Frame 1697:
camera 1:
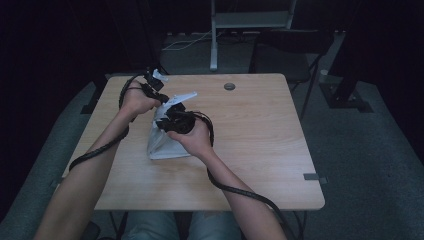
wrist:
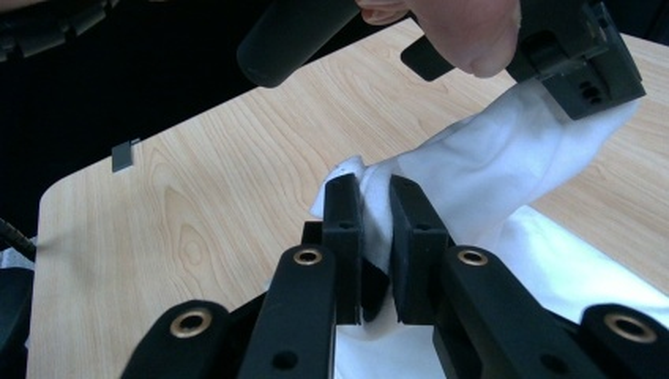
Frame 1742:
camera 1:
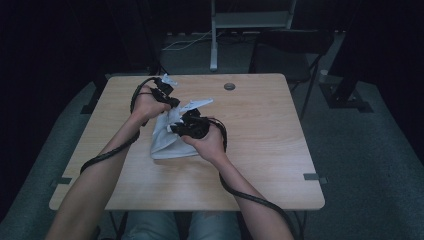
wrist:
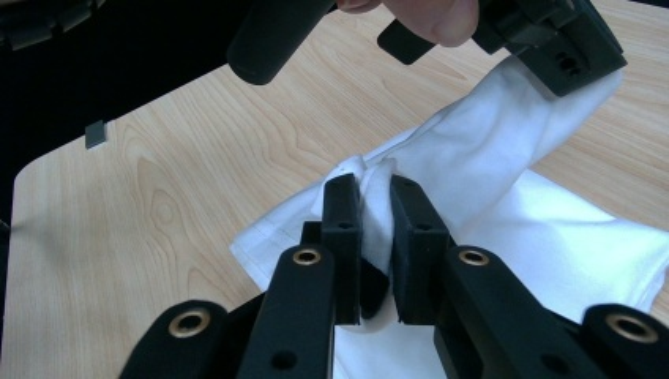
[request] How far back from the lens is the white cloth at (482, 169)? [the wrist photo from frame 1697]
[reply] 11.9 centimeters
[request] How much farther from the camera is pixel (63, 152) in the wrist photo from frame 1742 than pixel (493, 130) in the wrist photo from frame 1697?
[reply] 24.2 centimeters
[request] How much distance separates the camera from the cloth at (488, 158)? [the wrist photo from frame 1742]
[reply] 12.6 centimeters
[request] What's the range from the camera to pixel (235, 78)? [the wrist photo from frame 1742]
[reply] 39.5 centimeters
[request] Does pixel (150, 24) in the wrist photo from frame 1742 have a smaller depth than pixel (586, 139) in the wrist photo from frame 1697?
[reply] No
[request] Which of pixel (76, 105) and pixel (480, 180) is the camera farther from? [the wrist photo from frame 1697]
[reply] Pixel (76, 105)
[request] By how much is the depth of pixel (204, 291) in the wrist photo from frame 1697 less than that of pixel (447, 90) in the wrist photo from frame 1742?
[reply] 6.0 centimeters
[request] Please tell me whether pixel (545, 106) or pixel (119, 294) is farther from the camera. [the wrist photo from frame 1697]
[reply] Pixel (119, 294)
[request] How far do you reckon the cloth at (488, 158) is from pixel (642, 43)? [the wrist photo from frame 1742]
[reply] 29.2 centimeters
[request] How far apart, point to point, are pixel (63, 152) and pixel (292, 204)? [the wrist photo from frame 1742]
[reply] 28.7 centimeters
